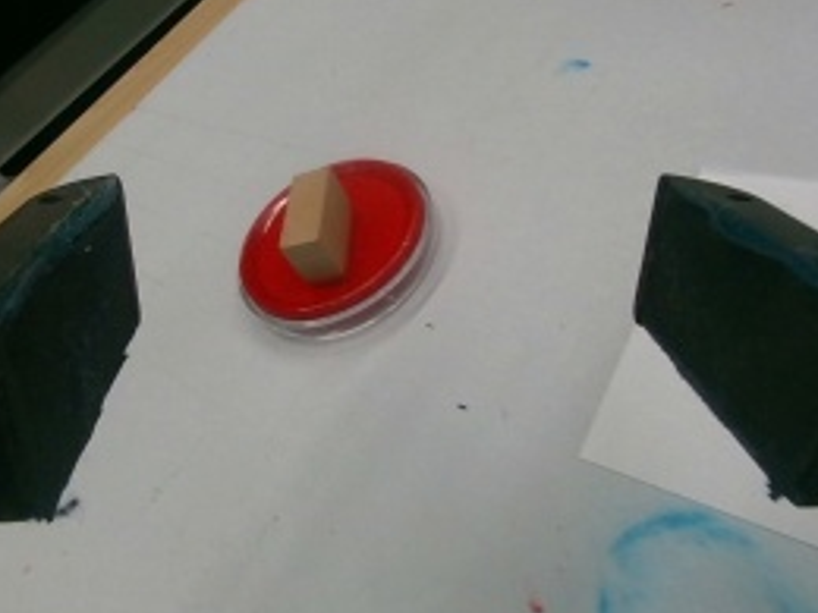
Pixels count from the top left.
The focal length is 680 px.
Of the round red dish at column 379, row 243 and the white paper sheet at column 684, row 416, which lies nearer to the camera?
the white paper sheet
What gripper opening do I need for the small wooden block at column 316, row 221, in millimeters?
23 millimeters
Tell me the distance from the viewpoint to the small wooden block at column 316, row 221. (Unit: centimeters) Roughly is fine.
23 centimeters
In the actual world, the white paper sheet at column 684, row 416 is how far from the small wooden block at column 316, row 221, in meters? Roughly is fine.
0.12 meters
